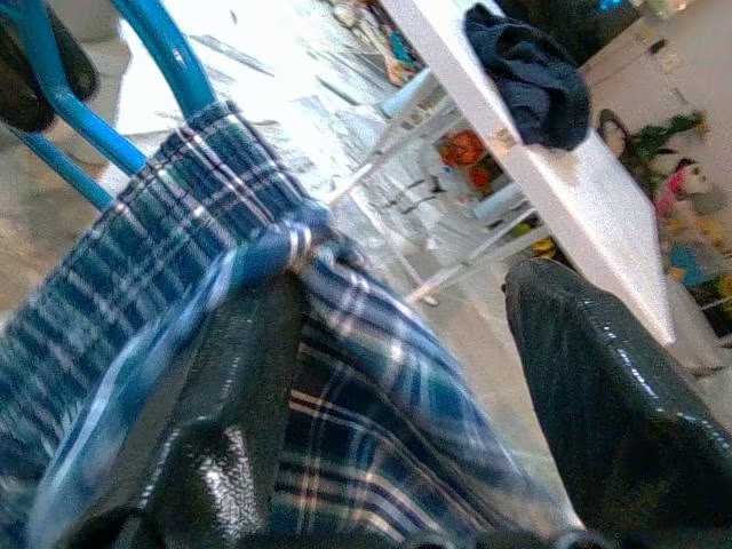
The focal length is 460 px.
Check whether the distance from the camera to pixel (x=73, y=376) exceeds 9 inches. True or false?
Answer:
False.
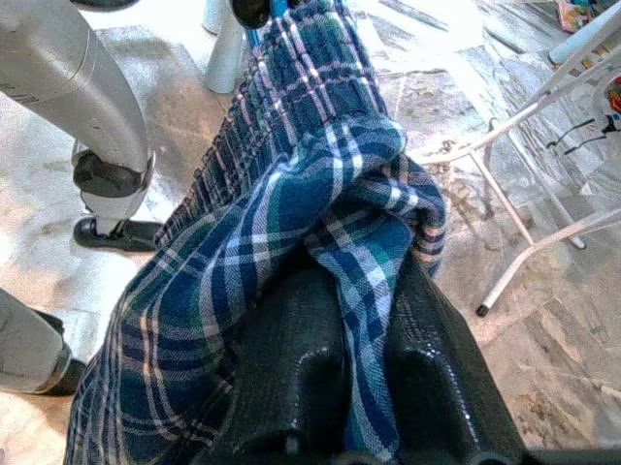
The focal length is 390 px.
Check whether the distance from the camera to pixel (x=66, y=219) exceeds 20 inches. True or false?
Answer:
True.
